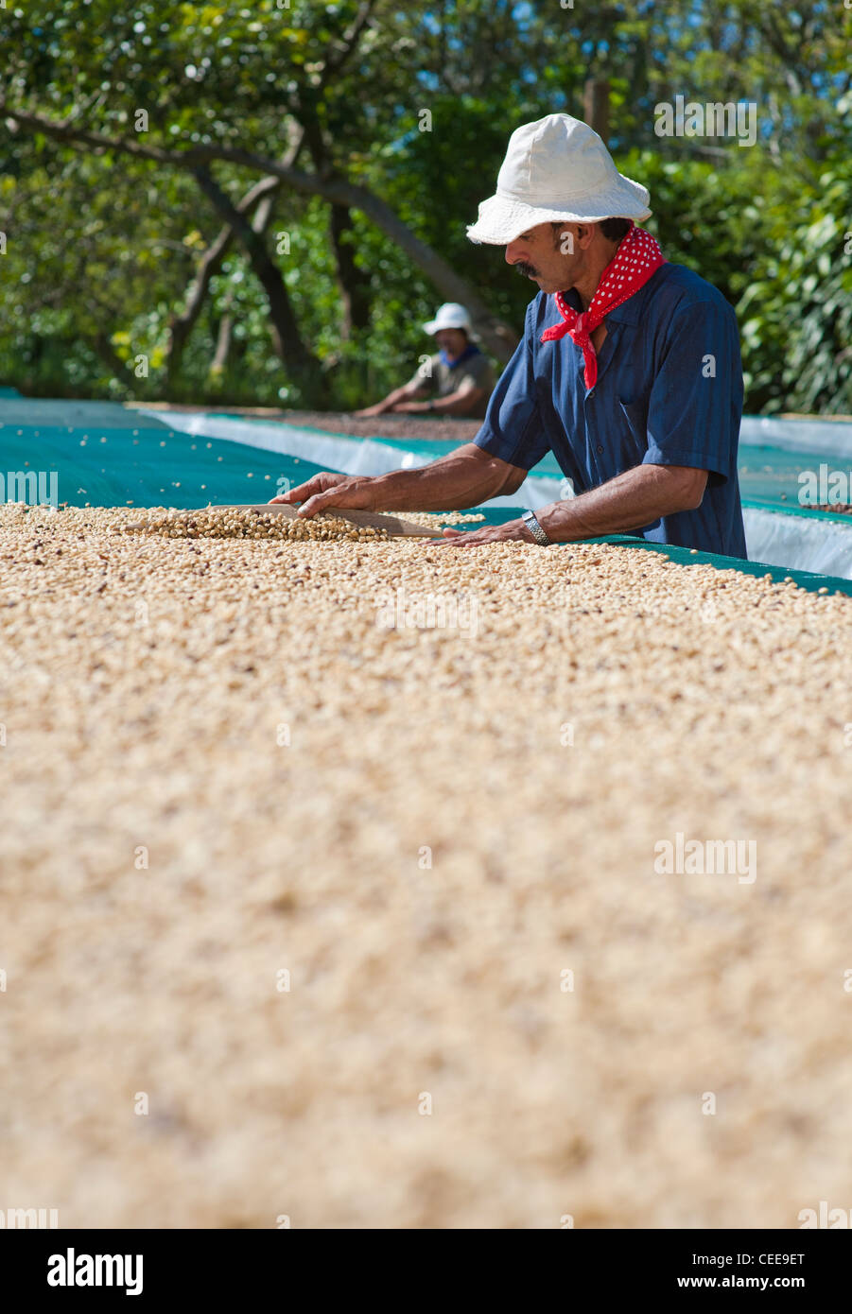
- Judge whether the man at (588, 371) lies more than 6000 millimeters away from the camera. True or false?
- False
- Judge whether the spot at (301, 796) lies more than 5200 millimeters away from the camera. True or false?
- False
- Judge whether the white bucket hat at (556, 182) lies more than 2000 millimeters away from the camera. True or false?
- True
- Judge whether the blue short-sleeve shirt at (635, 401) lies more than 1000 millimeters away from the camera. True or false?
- True
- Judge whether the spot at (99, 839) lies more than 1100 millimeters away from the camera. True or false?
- True
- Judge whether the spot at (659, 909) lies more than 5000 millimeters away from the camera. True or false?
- False
